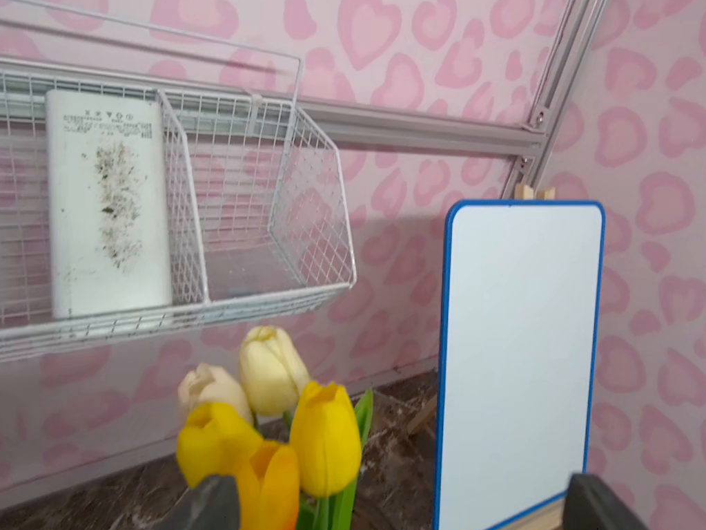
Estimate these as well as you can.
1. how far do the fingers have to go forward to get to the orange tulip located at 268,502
4.8 centimetres
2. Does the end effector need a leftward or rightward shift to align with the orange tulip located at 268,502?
left
